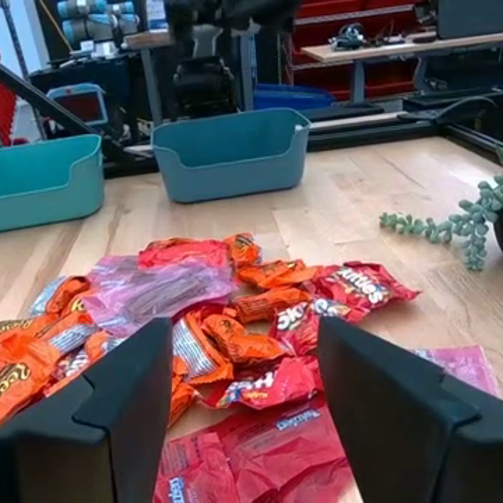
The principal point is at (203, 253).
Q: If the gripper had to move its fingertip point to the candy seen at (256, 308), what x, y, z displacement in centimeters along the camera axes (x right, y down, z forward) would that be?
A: 2.7, 2.1, 23.0
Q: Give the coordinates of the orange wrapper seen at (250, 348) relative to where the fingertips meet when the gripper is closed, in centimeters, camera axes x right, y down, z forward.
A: 1.8, 4.1, 18.2
